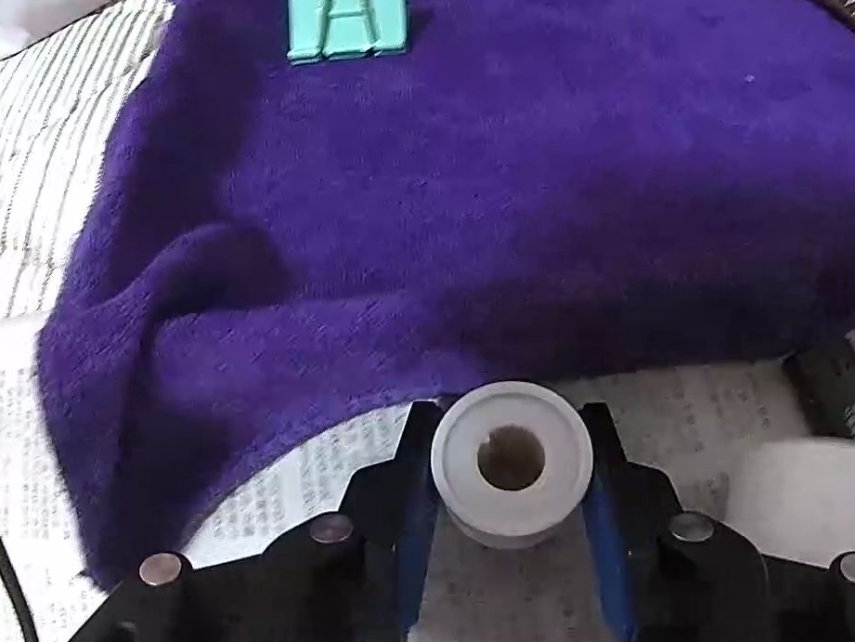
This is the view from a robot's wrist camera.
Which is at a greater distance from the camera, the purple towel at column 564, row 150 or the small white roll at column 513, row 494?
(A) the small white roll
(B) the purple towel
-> B
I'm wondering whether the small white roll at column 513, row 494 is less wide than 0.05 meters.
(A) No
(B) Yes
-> B
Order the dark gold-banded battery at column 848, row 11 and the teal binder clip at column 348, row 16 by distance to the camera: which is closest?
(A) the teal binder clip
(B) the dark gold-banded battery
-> A
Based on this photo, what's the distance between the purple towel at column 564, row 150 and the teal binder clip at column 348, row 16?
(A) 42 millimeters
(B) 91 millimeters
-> B
